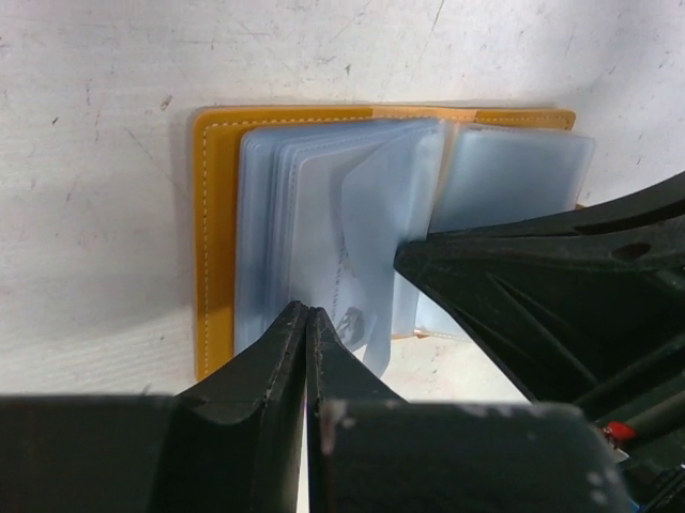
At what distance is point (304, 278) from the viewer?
15.4cm

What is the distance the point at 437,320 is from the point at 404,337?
0.018 metres

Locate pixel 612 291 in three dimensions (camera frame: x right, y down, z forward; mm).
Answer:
(79, 10, 138)

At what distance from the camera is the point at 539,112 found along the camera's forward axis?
7.51 inches

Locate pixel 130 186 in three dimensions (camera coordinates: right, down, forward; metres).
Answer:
(-0.058, -0.019, 0.124)

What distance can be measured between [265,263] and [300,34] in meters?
0.069

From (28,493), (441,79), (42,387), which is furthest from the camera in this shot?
(441,79)

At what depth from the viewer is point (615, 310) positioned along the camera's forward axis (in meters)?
0.139

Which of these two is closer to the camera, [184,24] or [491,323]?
[184,24]

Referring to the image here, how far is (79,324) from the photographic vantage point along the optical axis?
136 mm

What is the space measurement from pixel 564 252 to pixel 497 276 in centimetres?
2.4

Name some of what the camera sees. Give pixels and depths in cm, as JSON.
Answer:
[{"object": "tan card holder", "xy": [213, 235], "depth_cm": 14.4}]

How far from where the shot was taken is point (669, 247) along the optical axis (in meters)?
0.123

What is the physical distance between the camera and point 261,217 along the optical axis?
0.465 ft

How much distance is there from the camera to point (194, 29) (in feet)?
0.372

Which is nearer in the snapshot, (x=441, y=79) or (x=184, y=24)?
(x=184, y=24)

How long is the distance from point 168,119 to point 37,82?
0.030 metres

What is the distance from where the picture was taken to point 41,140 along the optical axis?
0.354ft
